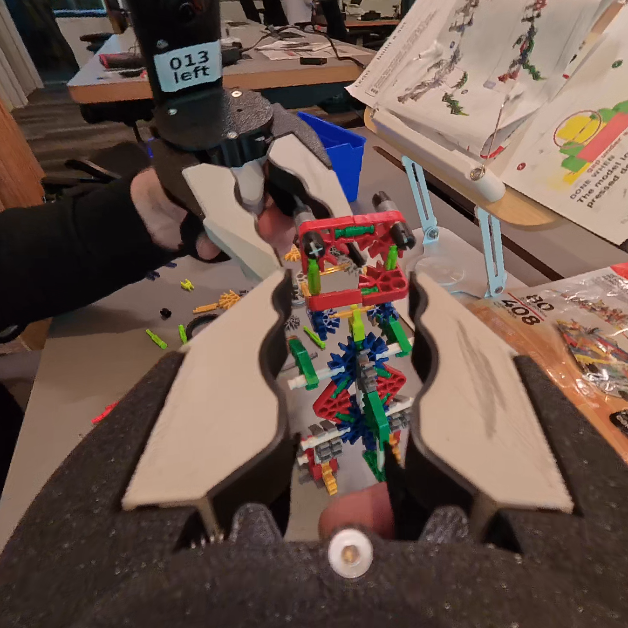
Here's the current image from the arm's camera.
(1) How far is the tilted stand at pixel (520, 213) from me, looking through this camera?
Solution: 10.3 inches.
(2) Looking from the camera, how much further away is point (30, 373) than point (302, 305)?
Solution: 3.5 inches.
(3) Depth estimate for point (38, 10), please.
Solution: 173.8 inches.
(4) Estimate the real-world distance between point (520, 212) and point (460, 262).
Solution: 9.0 inches.
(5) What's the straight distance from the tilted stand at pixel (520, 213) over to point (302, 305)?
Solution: 10.2 inches.
